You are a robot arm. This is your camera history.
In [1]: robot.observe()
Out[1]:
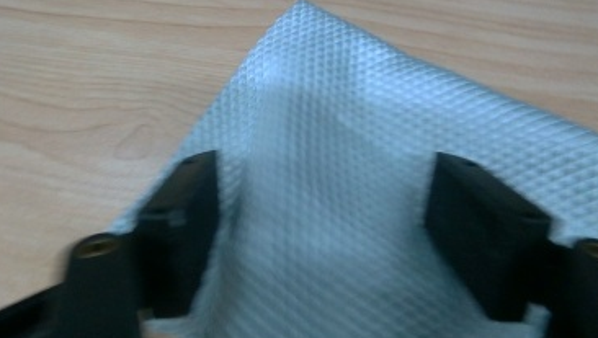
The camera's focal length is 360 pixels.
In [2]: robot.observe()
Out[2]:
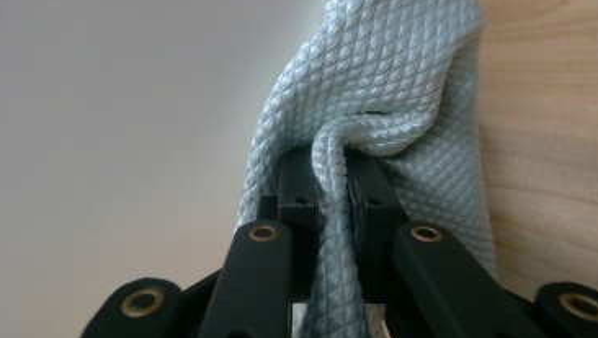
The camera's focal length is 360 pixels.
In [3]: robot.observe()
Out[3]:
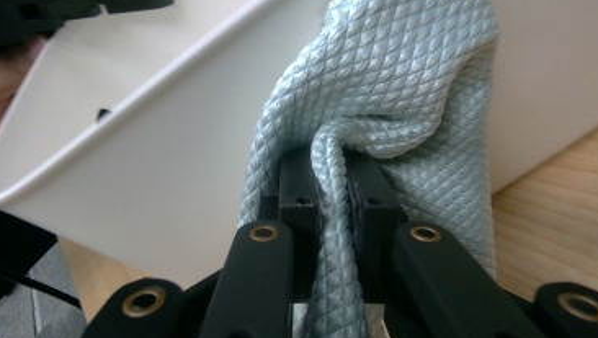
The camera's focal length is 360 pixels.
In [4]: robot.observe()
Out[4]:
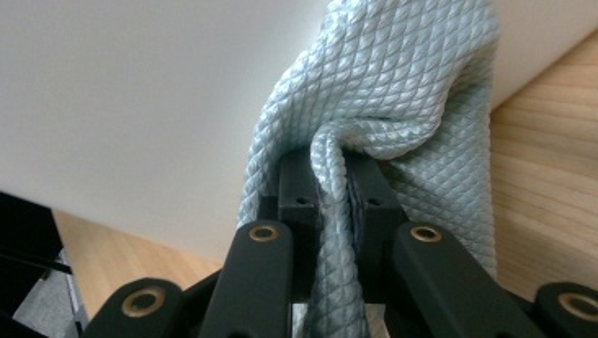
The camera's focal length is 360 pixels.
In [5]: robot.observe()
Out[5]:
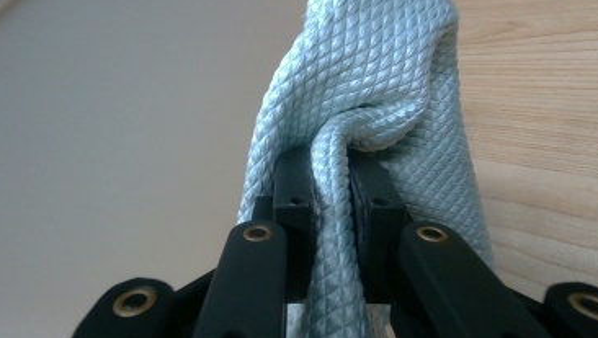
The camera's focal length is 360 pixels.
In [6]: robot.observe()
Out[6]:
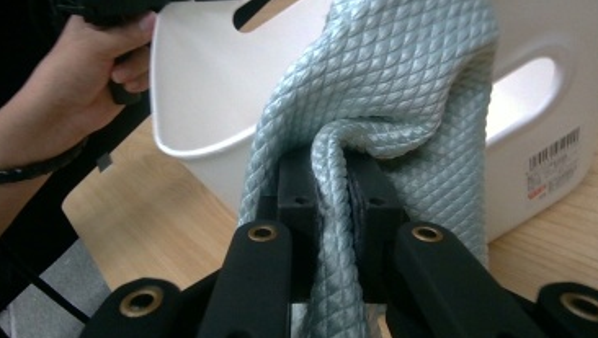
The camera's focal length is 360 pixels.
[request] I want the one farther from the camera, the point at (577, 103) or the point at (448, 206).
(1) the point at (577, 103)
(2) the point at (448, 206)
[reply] 1
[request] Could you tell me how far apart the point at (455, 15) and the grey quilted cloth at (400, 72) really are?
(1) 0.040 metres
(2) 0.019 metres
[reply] 2
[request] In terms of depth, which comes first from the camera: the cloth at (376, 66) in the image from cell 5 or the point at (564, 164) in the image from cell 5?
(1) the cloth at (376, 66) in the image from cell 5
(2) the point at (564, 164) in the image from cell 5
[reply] 1
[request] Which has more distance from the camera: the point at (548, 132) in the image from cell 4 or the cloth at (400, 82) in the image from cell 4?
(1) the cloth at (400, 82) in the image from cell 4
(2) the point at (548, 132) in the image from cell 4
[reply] 2
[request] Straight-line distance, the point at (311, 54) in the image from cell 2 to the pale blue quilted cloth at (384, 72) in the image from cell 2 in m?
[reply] 0.020 metres
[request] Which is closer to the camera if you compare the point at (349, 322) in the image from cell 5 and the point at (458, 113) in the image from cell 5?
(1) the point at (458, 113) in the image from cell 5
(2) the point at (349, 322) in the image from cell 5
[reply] 2
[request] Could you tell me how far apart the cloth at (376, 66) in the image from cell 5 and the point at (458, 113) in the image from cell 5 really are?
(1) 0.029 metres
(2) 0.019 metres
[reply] 1
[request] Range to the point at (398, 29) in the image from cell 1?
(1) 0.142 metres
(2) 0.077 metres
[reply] 1
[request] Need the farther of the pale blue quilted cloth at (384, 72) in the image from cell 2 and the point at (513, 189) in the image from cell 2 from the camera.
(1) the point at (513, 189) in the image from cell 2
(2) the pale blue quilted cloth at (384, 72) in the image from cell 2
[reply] 1
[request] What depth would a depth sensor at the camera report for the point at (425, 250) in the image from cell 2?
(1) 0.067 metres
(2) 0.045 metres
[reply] 1
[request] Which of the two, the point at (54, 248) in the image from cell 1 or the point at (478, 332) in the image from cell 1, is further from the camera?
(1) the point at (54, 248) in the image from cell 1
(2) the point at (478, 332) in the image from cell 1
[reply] 1
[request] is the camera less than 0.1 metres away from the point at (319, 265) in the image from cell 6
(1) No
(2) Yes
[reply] 2
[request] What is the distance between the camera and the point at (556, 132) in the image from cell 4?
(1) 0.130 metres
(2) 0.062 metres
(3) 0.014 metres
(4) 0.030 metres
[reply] 1
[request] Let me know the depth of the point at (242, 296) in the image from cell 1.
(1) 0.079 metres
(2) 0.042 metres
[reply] 1
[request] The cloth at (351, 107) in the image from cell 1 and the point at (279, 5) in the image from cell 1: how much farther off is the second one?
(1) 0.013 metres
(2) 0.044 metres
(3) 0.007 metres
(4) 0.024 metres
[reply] 2
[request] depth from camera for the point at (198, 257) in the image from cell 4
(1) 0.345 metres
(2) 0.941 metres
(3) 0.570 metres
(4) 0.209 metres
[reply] 4
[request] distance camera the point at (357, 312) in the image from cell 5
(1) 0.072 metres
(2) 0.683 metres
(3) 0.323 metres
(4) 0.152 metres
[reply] 1
